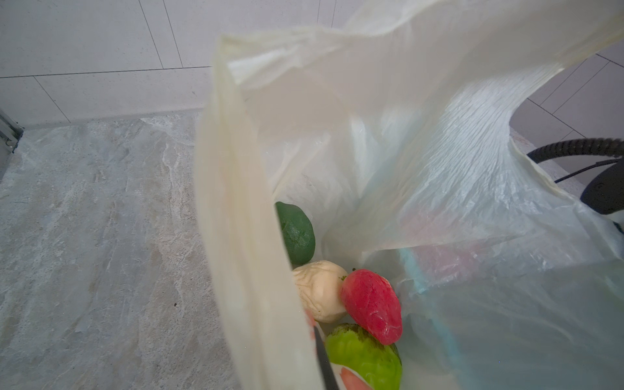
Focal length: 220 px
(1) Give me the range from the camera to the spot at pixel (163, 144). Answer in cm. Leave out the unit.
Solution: 40.3
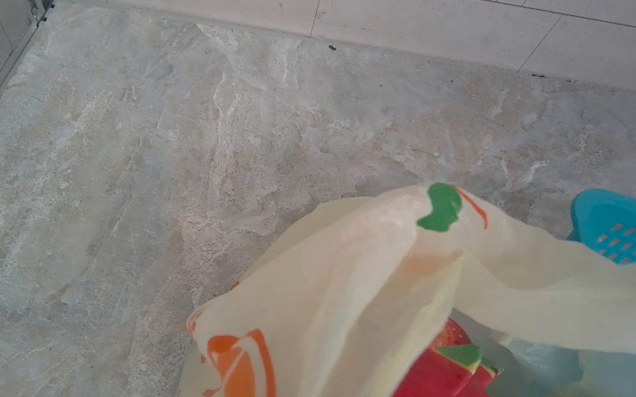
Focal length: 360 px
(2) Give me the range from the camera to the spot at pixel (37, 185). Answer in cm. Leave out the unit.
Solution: 29.7
